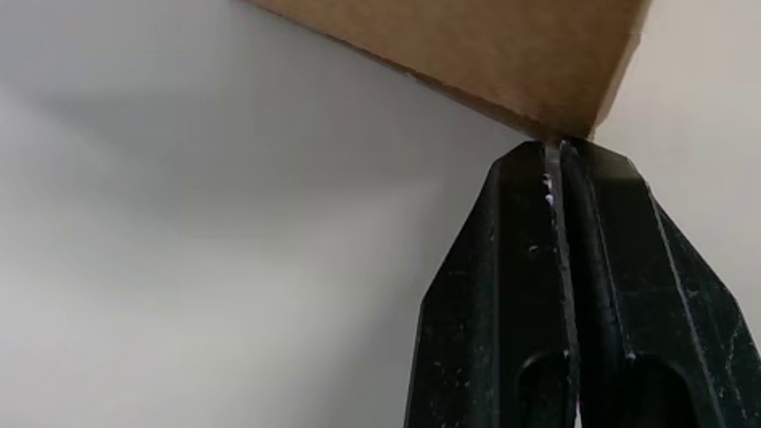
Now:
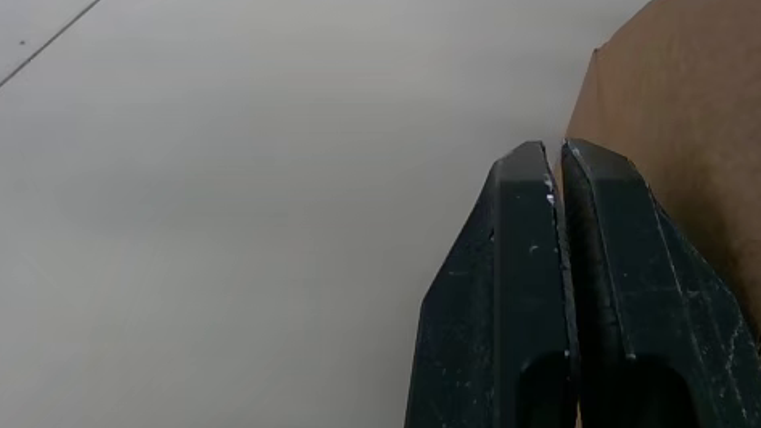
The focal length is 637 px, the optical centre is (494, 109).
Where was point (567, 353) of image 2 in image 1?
on the gripper
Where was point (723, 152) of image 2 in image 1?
moved
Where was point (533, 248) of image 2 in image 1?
on the gripper
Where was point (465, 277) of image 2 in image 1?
on the gripper
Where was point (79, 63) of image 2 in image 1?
out of view
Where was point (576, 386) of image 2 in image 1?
on the gripper
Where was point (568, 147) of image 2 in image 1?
on the gripper
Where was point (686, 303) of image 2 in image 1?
on the gripper
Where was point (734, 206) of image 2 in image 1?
on the gripper
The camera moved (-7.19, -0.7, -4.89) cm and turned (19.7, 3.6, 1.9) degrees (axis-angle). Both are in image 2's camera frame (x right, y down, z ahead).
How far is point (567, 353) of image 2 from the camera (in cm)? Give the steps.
Match in image 1: it moves with the camera, so can't triangulate
Depth by eye: about 5.8 cm
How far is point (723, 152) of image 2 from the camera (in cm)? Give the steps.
Match in image 1: it moved, so can't triangulate
Depth by eye: about 8.8 cm
